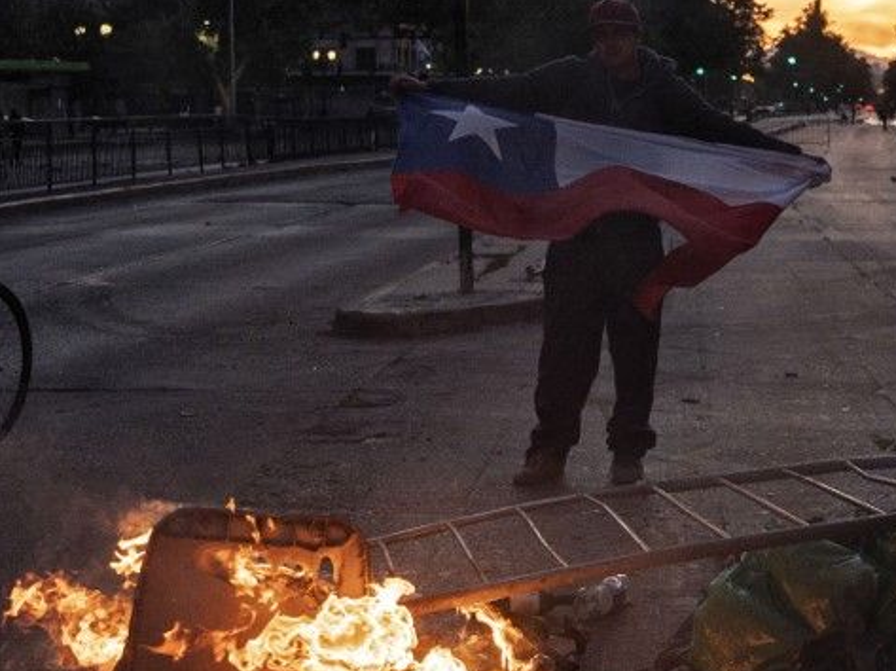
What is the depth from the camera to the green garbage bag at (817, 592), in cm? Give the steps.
Opposite edges: (775, 548), (840, 628)
Actual size across the view ≈ 26.1 cm
Size in the image = √((840 - 775)² + (628 - 548)²) = 103 px
Focal length ≈ 1860 px
Distance from the camera = focal length · actual size / size in the image = 1860 · 26.1 / 103 = 471.3 cm
